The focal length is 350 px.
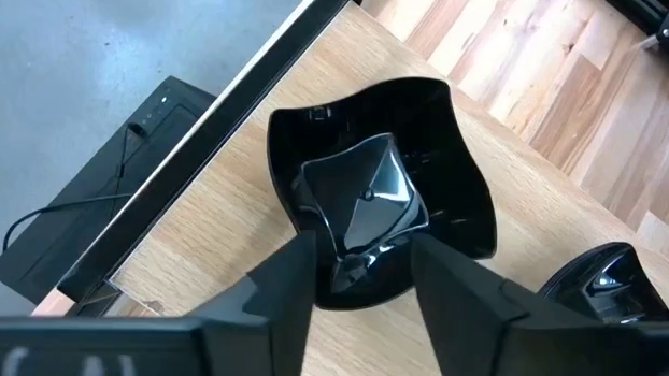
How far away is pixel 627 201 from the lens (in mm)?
398

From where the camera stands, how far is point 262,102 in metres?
0.185

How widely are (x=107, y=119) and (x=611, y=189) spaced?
122.8 cm

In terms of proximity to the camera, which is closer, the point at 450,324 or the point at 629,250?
the point at 450,324

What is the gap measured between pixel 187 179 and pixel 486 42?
0.372 metres

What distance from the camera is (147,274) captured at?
0.163m

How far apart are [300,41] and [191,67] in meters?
1.078

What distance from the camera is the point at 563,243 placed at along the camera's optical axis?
0.676ft

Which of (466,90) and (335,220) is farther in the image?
(466,90)

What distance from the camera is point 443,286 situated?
0.083 m

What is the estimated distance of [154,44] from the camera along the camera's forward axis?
111.9 centimetres

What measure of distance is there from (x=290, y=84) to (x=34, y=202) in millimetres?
1164

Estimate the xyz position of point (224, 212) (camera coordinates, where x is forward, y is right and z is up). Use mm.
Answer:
(173, -55, -12)

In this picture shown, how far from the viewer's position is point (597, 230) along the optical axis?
0.212m

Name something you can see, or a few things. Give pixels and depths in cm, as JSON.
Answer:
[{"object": "glossy black plate", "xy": [375, 192], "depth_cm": 16.8}]

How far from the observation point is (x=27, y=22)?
3.502 feet

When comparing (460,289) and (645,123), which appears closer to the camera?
(460,289)

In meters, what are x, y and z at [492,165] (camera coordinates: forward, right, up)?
(0.206, 0.094, 0.013)
